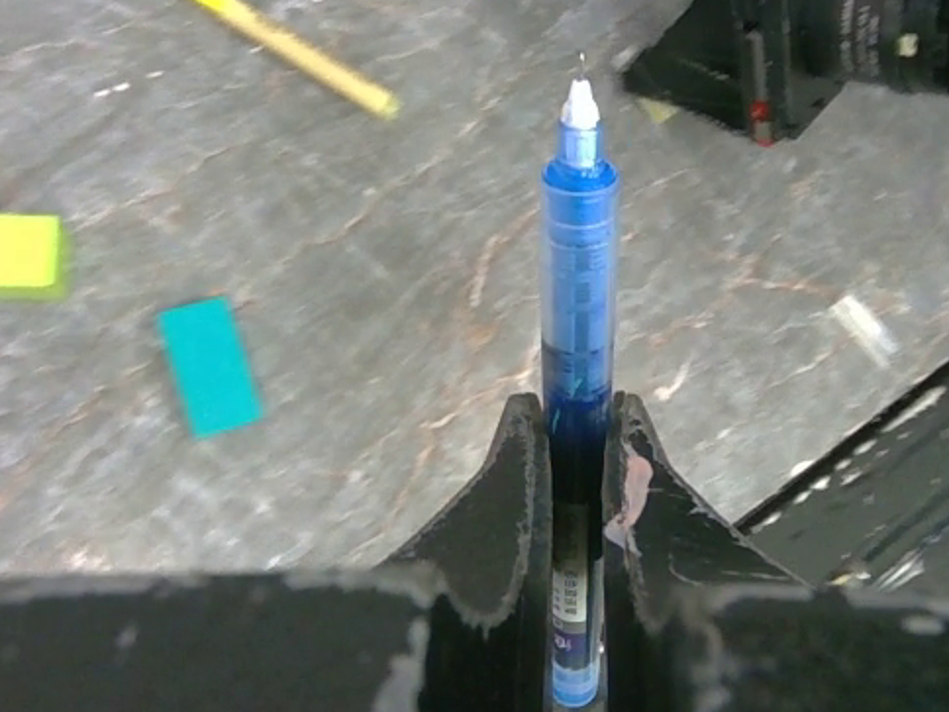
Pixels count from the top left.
> To list the blue pen seen at (577, 254) ahead of the teal block seen at (197, 324) when naming things across the image from one edge to the other, which edge, left or right, do you begin at?
A) right
B) left
A
> If a radar at the camera scanned the scene, which of the blue pen seen at (577, 254) or the yellow-green block seen at (16, 244) would give the longer echo delay?
A) the yellow-green block
B) the blue pen
A
> If this shot were printed on clear film and looked at from the back, would the blue pen seen at (577, 254) appear on the left or right of the teal block seen at (197, 324)?
A) right
B) left
B
> With only the camera's flash as light, would the blue pen seen at (577, 254) receive more flash light than the teal block seen at (197, 324)?
A) no
B) yes
B
> A person stands in front of the camera, facing it. Which of their hands, left or right, is nearer to the yellow-green block seen at (16, 244)?
A) right
B) left
A
